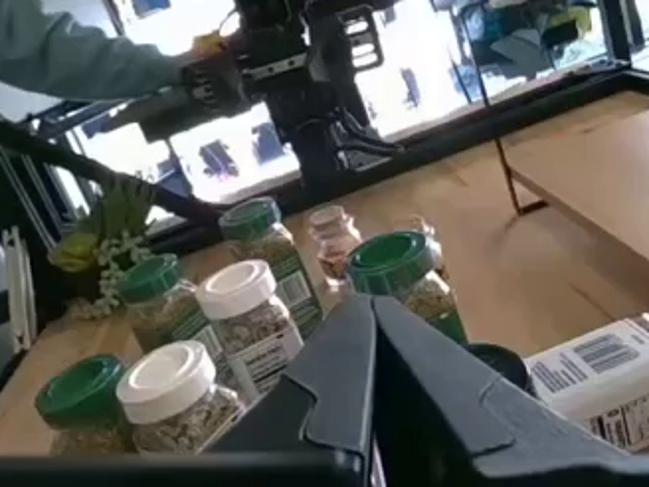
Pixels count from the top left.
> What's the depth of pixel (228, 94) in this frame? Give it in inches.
23.4 inches
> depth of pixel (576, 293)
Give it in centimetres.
42.1 centimetres
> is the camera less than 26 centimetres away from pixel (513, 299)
no
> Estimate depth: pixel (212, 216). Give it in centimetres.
78.4 centimetres
